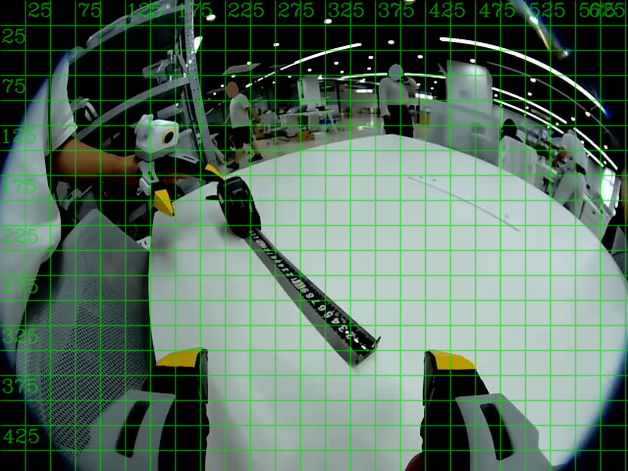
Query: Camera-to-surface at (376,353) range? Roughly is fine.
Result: around 15 cm
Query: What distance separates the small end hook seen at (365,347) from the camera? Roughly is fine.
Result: around 15 cm
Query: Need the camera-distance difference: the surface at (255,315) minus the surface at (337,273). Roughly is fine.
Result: around -3 cm
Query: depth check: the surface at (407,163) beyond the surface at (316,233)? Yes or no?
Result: yes
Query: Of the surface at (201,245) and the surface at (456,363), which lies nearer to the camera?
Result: the surface at (456,363)
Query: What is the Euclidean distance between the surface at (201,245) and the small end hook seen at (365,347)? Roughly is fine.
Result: around 28 cm
